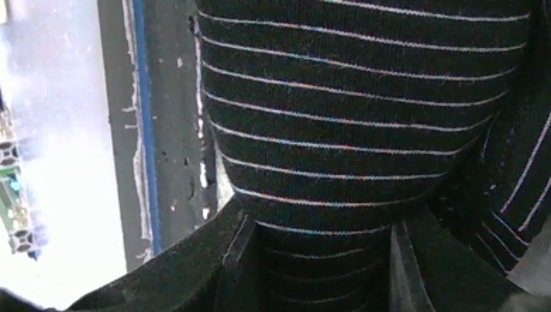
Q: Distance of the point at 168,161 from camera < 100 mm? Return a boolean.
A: False
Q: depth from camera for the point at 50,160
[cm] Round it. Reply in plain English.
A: The depth of the point at 50,160 is 56 cm.
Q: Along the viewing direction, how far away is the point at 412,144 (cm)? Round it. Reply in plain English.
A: The range from the camera to the point at 412,144 is 10 cm.
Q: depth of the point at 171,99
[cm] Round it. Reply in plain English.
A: The distance from the camera to the point at 171,99 is 29 cm.
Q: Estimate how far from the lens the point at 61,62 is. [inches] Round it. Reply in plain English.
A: Along the camera's viewing axis, the point at 61,62 is 18 in out.
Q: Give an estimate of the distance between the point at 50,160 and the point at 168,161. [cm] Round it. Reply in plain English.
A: The 3D distance between the point at 50,160 and the point at 168,161 comes to 29 cm.
